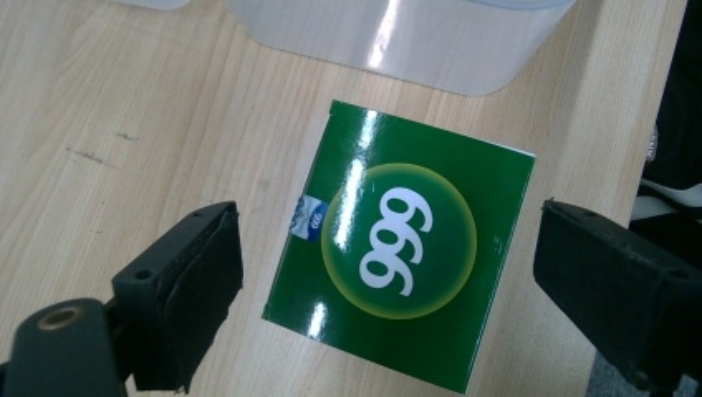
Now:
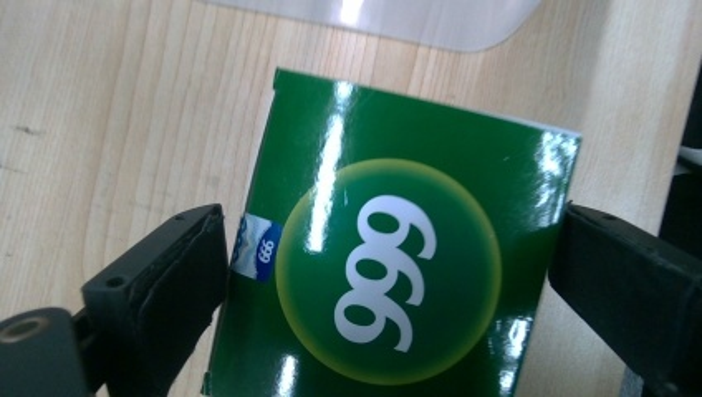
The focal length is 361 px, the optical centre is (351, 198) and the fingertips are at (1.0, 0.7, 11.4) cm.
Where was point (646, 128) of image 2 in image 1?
[613, 162]
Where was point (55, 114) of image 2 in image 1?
[148, 125]
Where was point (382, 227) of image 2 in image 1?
[396, 209]
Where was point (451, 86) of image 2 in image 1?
[457, 121]
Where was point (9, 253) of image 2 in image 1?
[99, 231]
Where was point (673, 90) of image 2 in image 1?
[635, 134]
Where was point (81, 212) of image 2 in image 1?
[158, 202]
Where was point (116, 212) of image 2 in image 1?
[186, 204]
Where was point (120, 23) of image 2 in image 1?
[204, 60]
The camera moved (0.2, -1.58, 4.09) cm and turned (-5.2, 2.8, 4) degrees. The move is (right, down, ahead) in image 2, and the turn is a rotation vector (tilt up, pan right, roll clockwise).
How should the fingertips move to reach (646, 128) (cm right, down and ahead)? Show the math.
Same point in image 1: (613, 162)
Lens distortion: small
Corrected for the turn = (613, 162) rotated by (5.2, -2.8, -4) degrees = (587, 113)
Parallax in x = 587 − 646 = -59 px
Pixels from centre = 587 − 351 = 236 px
Depth = (focal length × move right − pixels from centre × move ahead) / parallax = (361 × 0.2 − 236 × 4.09) / (-59) = (72.2 − 965.24) / (-59) = -893.04 / (-59) = 15.1 cm
Right of the camera ≈ 12.5 cm
Down from the camera ≈ -3.0 cm
From the fingertips = (right, down, depth) − fingertips = (12.5, -3.0, 15.1) − (1.0, 0.7, 11.4) = (11.5, -3.7, 3.7) cm
Between the fingers? no
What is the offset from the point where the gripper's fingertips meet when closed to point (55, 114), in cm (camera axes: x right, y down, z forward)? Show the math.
Same point in image 1: (148, 125)
Lens distortion: small
Corrected for the turn = (148, 125) rotated by (5.2, -2.8, -4) degrees = (113, 103)
Parallax in x = 113 − 55 = 58 px
Pixels from centre = 113 − 351 = -238 px
Depth = (focal length × move right − pixels from centre × move ahead) / parallax = (361 × 0.2 − (-238) × 4.09) / 58 = (72.2 − (-973.42)) / 58 = 1045.62 / 58 = 18.0 cm
Right of the camera ≈ -14.9 cm
Down from the camera ≈ -4.3 cm
From the fingertips = (right, down, depth) − fingertips = (-14.9, -4.3, 18.0) − (1.0, 0.7, 11.4) = (-15.9, -5.0, 6.6) cm
Between the fingers? no
